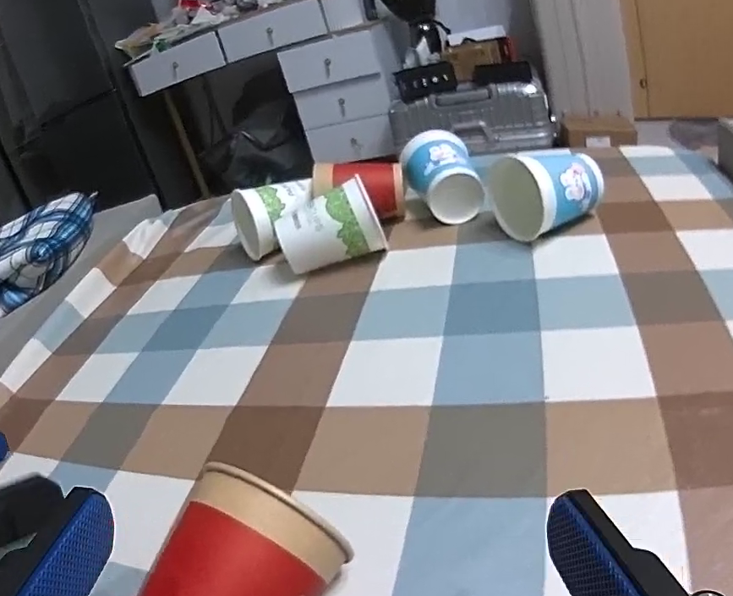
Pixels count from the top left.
### Let me know the depth of point 555,135. Roughly is fine. Tell me briefly.
144 cm from the camera.

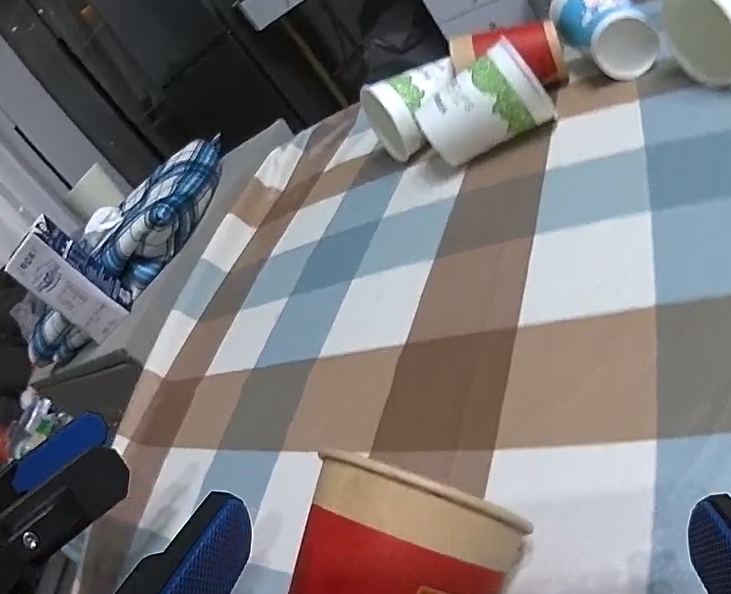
### Let me know the depth of point 710,282. Roughly is fine. Tell me briefly.
18 cm from the camera.

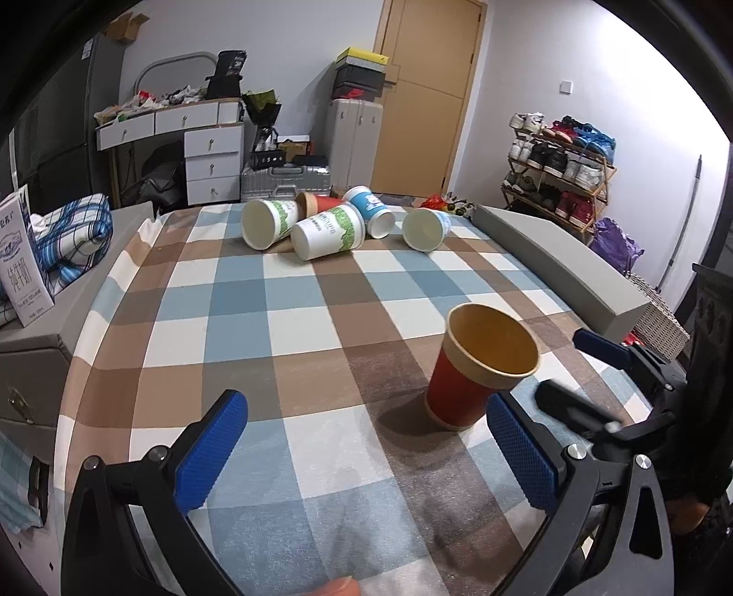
### Let me know the depth of point 282,99. Roughly is fine. Tell me briefly.
148 cm from the camera.

